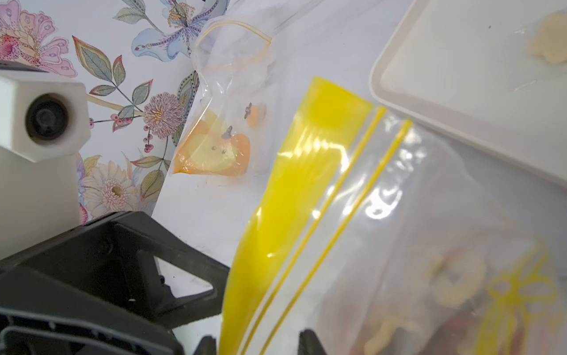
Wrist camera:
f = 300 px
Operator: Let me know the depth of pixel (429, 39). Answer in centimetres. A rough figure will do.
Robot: 27 cm.
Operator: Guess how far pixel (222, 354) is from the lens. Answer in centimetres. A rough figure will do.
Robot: Looks like 9 cm.
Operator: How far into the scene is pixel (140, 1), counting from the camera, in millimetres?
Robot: 538 mm, roughly.
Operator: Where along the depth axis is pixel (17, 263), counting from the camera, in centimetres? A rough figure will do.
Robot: Looks like 11 cm.
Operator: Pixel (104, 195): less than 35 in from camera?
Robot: yes
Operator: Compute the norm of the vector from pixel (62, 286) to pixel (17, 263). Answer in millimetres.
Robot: Close to 27 mm.
